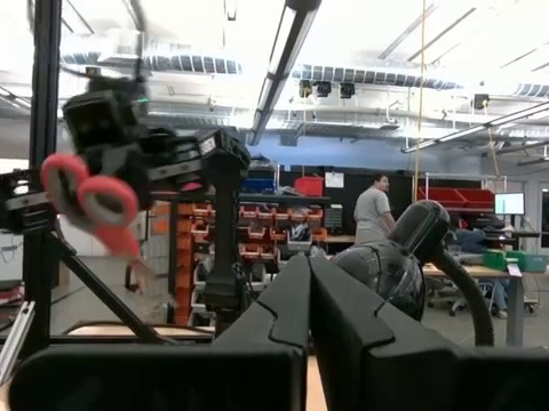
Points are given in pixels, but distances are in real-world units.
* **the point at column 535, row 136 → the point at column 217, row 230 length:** 5.58 metres.
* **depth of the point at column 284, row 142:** 5.06 metres.
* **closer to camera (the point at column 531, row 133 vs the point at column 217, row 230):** The point at column 217, row 230.
